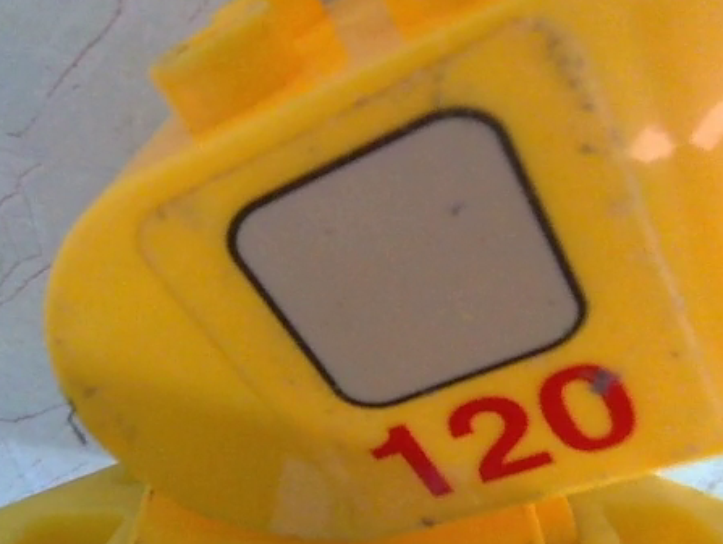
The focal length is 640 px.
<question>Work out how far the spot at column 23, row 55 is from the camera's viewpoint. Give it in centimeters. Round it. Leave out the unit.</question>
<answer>7</answer>
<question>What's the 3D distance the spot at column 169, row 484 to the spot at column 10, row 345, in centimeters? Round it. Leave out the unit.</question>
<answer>5</answer>
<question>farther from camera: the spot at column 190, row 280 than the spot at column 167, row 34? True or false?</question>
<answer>False</answer>
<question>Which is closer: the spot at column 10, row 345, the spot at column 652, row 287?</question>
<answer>spot at column 652, row 287</answer>
